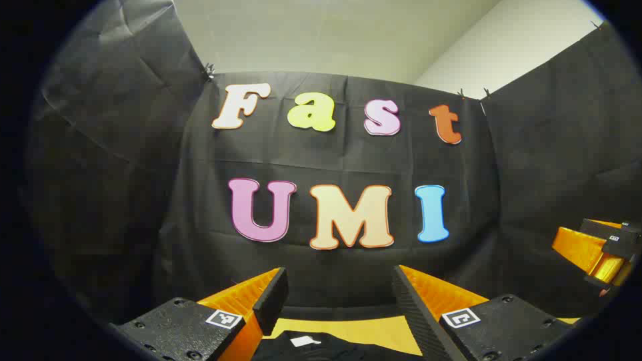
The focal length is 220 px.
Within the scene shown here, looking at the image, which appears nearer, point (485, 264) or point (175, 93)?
point (485, 264)

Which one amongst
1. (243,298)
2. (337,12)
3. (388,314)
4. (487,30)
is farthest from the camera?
(337,12)

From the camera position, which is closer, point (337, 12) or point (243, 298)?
point (243, 298)

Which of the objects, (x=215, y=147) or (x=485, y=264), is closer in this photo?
(x=485, y=264)

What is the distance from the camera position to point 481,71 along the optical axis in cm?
99.1

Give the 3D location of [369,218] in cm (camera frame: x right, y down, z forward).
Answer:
(18.5, 17.3, 80.2)

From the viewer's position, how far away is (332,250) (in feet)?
2.532

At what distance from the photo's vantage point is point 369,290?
28.96 inches

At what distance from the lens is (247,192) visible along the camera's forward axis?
83.4 cm

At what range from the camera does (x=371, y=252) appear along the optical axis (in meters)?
0.769

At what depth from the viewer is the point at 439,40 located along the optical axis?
4.271 ft

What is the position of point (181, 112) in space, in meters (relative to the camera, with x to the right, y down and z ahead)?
(-0.697, -0.352, 0.816)

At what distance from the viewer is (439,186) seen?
0.805m

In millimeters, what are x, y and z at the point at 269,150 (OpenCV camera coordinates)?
(-223, -145, 882)

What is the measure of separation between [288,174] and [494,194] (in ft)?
3.046

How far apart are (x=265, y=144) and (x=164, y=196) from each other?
0.562m

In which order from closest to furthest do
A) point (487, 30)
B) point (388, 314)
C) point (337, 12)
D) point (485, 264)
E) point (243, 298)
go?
point (243, 298), point (485, 264), point (388, 314), point (487, 30), point (337, 12)

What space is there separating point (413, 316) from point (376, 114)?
0.972 metres

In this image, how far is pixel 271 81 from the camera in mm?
990

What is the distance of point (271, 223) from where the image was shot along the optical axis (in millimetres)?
802

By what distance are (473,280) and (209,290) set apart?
1.146 metres

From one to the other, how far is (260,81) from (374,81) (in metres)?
0.618

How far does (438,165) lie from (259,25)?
1.985 m
